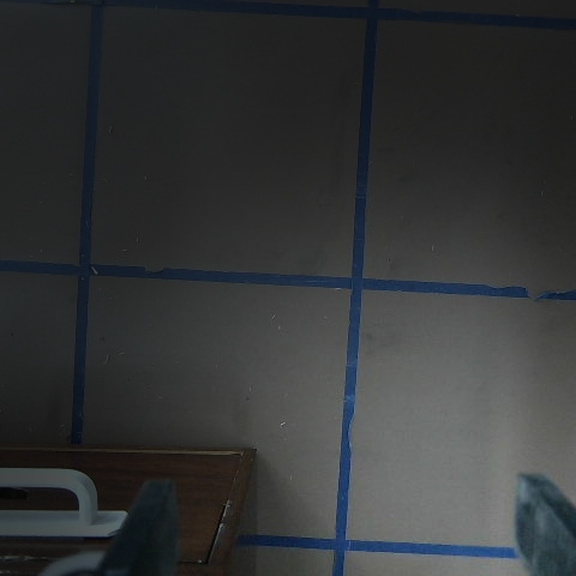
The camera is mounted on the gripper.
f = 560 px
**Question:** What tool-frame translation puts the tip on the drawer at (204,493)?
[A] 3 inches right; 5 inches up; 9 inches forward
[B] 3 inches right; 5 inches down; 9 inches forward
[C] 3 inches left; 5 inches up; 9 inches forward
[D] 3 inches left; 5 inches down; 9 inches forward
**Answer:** [D] 3 inches left; 5 inches down; 9 inches forward

